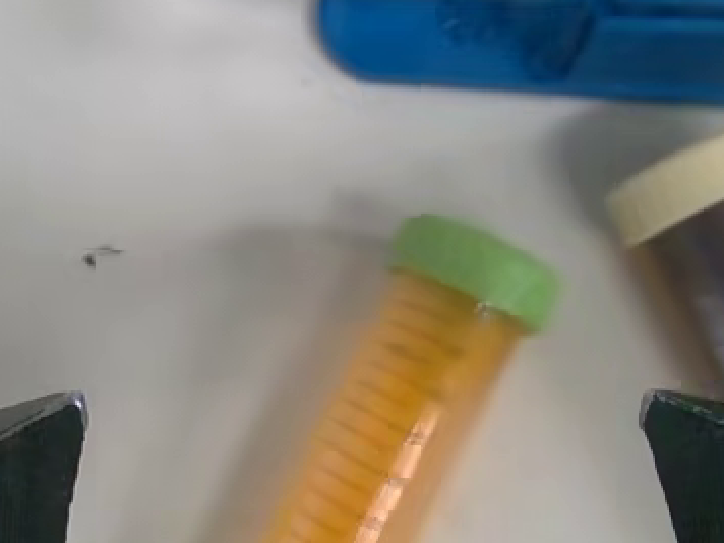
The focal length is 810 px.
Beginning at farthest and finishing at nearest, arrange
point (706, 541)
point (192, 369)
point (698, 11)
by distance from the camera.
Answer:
1. point (192, 369)
2. point (698, 11)
3. point (706, 541)

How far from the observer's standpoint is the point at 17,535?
7.3 centimetres

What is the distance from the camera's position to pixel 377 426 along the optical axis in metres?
0.152

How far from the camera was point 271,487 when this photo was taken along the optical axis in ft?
0.563

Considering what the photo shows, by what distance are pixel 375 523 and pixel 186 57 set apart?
113mm

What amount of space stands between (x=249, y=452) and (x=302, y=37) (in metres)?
0.094

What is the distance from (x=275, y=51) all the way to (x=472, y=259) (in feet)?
0.244

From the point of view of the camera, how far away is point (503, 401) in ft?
0.566

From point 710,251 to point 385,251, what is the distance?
64 millimetres

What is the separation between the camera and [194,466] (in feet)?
0.566

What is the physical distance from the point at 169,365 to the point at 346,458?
48mm

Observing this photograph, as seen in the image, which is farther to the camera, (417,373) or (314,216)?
(314,216)

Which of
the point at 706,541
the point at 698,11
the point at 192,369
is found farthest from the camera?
the point at 192,369

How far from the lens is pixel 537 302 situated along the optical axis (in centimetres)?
15.0

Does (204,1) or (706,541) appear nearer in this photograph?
(706,541)

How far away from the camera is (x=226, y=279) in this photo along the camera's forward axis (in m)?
0.179

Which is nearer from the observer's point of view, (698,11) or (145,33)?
(698,11)

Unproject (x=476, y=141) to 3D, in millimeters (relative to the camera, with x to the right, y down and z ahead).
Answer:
(25, -28, 183)

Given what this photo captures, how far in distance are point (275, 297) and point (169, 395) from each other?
3.2cm

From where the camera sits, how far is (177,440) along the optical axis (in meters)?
0.173

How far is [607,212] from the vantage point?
0.585ft

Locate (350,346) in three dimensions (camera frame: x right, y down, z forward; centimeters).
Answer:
(-0.3, 1.7, 17.6)

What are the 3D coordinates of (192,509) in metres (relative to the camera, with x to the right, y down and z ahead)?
(-0.037, 0.052, 0.171)
